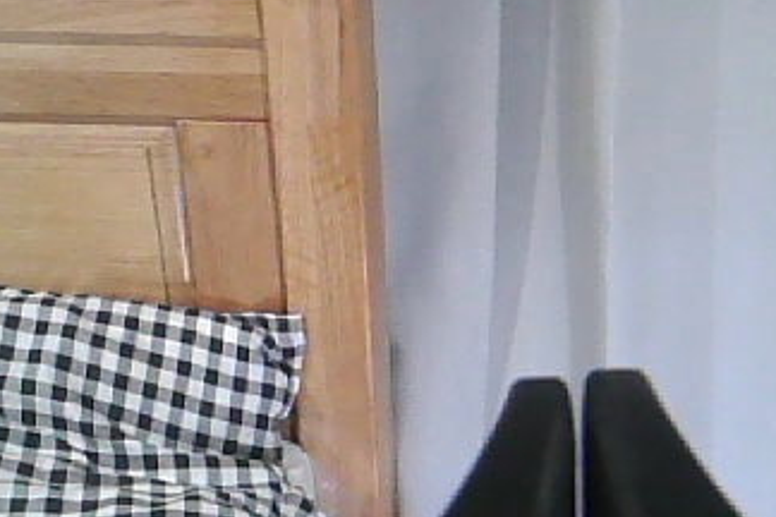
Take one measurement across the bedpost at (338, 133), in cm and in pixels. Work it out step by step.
Real span ≈ 6.9 cm
Endpoints: (273, 137), (376, 132)
Span in the image = √((376 - 273)² + (137 - 132)²) = 103 px
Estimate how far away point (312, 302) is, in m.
0.845
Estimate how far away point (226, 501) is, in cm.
75.0
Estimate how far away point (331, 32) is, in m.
0.772
